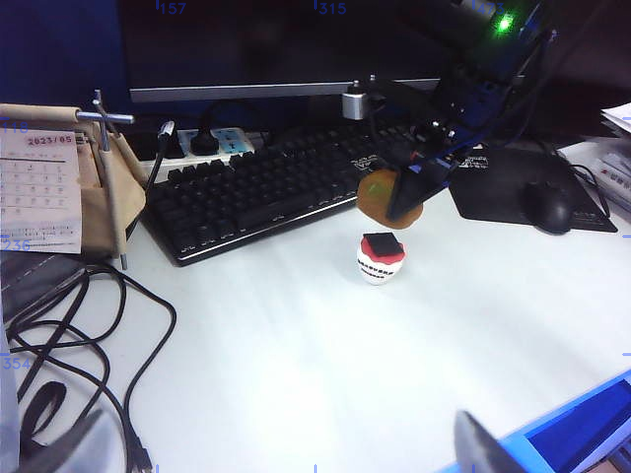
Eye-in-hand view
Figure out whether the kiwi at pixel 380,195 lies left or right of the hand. right
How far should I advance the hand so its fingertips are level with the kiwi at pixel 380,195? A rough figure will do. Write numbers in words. thirteen inches
